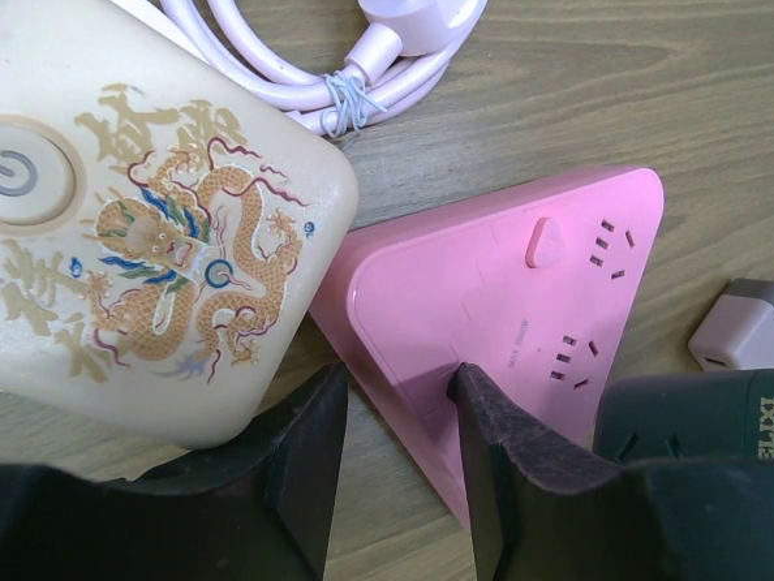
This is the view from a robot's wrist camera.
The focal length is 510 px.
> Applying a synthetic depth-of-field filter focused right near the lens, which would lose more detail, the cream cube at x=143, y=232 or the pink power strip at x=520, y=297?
The pink power strip.
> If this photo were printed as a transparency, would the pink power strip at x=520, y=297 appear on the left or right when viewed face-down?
Left.
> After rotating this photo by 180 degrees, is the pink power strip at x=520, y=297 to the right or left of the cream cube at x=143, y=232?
Left.
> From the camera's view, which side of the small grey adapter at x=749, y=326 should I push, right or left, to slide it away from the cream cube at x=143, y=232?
Left.
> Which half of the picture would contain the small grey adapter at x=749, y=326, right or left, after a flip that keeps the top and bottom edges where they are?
Left.
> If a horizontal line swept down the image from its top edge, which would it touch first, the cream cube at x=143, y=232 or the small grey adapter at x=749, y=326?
The cream cube.
